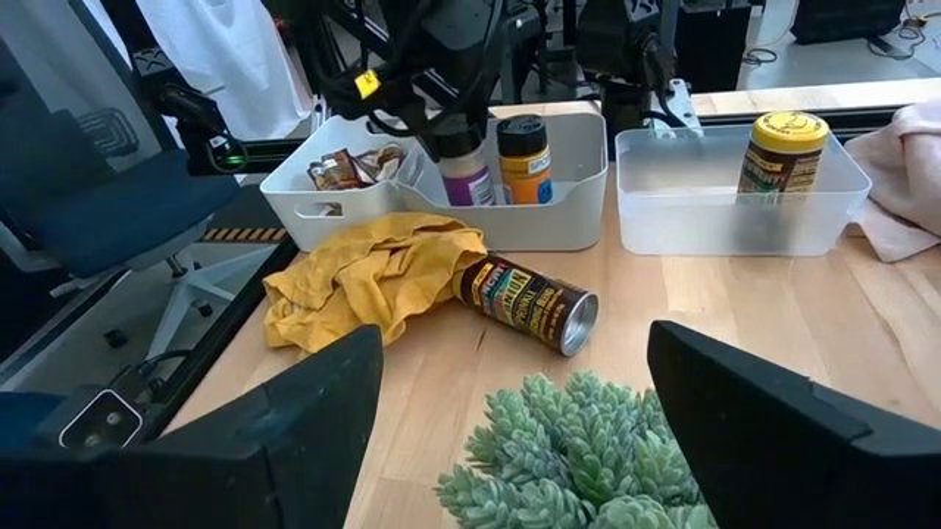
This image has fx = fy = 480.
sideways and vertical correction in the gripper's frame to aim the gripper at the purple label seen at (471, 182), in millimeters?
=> 9 left; 33 down
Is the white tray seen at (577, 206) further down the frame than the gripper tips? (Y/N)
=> N
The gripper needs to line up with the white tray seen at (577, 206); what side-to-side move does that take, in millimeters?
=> 84 right
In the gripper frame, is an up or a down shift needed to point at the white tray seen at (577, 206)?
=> down
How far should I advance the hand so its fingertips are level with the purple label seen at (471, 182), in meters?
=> 0.357
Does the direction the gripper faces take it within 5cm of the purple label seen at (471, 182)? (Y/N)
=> Y
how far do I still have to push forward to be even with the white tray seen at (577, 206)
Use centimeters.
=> 31.6
